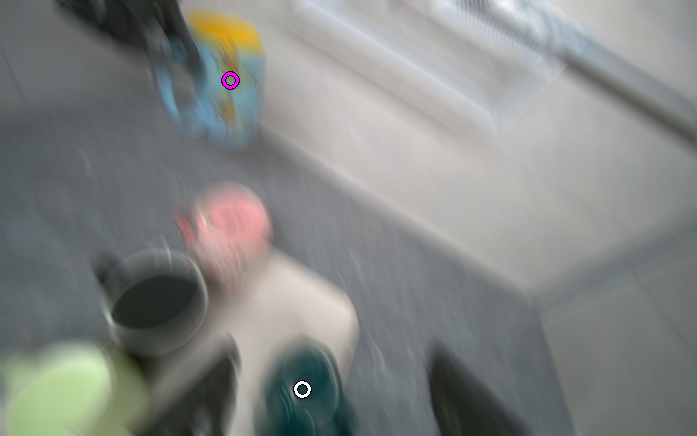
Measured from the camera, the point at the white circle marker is 21.9 cm away.
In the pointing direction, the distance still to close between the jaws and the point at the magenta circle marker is 26.6 cm.
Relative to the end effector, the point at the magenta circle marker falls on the left.
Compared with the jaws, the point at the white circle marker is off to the left.
